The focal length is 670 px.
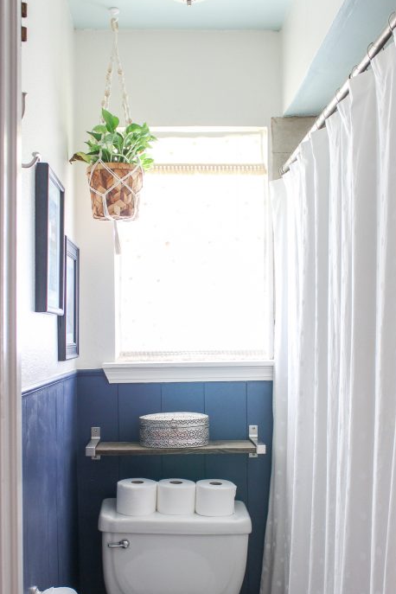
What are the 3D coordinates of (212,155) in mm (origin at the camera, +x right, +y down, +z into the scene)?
(58, -564, 2719)

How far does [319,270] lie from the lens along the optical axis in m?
1.87

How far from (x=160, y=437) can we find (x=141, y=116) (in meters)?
1.24

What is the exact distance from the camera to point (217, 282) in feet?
8.78

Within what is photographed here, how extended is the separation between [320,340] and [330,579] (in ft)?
2.08

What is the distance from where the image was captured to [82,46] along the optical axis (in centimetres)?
263

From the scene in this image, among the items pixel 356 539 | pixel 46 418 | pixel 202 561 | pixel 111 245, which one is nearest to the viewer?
pixel 356 539

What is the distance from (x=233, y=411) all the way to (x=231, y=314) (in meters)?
0.39

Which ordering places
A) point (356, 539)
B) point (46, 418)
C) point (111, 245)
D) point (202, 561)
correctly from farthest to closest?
point (111, 245) > point (202, 561) > point (46, 418) > point (356, 539)

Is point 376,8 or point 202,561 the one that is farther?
point 202,561

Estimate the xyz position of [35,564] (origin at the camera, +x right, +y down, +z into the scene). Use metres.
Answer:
(-0.40, 0.66, 1.59)

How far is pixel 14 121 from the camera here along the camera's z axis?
3.10 ft

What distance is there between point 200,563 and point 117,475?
1.60 ft

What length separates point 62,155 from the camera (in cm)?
228

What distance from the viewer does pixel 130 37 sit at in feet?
8.72

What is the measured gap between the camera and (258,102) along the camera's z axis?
2.67m

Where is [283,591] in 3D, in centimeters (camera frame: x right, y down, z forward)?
(30, 105, 228)

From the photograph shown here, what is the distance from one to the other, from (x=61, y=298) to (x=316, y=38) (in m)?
1.09

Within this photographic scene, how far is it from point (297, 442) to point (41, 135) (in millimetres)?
1168

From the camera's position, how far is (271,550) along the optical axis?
240cm

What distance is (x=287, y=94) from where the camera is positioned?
8.46 ft

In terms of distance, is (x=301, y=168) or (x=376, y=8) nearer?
(x=376, y=8)

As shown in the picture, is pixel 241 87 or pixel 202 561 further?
pixel 241 87
